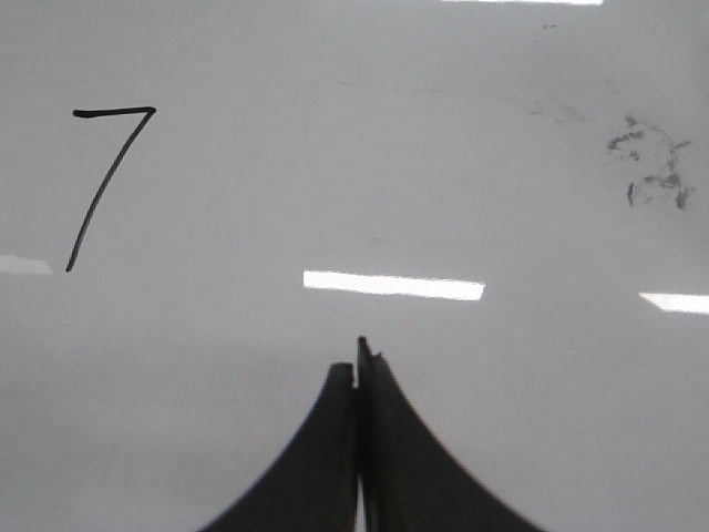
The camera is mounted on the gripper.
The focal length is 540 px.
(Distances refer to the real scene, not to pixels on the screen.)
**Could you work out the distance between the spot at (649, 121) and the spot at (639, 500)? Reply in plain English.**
The distance is about 8.9 inches.

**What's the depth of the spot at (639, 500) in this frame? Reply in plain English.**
Roughly 12.3 inches.

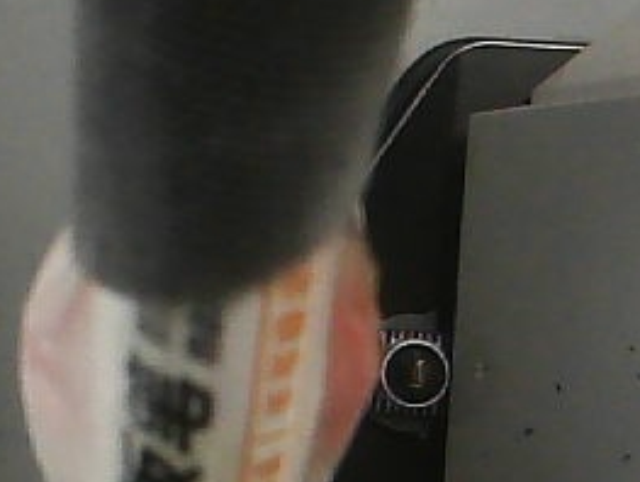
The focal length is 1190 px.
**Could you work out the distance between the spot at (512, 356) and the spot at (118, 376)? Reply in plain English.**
The distance is about 28.0 inches.

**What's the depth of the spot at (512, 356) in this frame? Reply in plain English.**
Roughly 30.5 inches.

